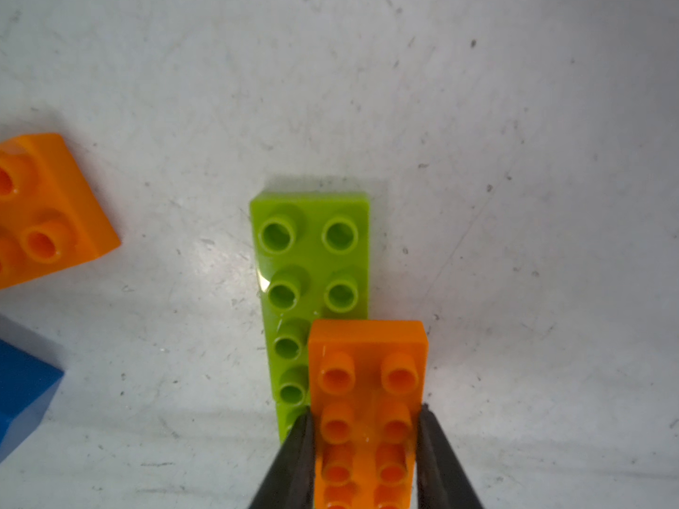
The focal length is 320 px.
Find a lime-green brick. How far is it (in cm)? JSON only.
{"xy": [312, 230], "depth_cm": 8.3}
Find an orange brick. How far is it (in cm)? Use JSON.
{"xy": [18, 222], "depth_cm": 8.2}
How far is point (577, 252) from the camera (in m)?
0.099
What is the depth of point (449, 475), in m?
0.070
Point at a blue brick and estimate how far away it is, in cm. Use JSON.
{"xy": [5, 394], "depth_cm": 9.7}
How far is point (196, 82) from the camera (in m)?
0.080
